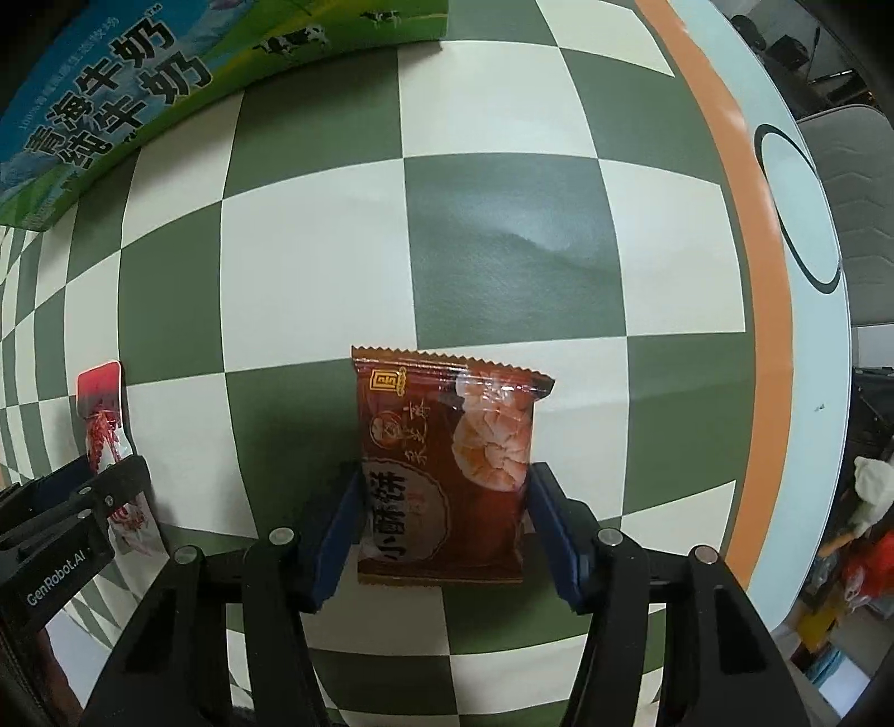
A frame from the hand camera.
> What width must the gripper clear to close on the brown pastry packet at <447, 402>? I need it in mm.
55 millimeters
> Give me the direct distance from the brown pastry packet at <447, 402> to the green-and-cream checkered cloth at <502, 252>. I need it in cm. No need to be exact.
6 centimeters
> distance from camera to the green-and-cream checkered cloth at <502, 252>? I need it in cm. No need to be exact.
11 centimeters
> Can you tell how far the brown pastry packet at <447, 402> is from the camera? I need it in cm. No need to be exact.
11 centimeters
